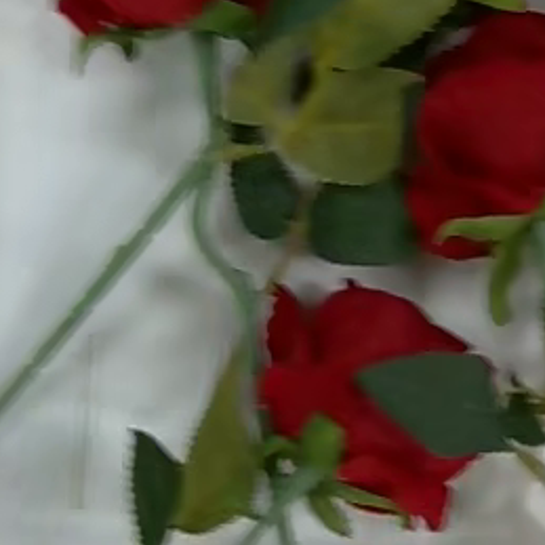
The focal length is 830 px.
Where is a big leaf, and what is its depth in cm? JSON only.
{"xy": [221, 468], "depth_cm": 26.5}
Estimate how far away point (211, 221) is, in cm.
29.7
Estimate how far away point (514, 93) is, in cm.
23.1
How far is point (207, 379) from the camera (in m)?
0.318
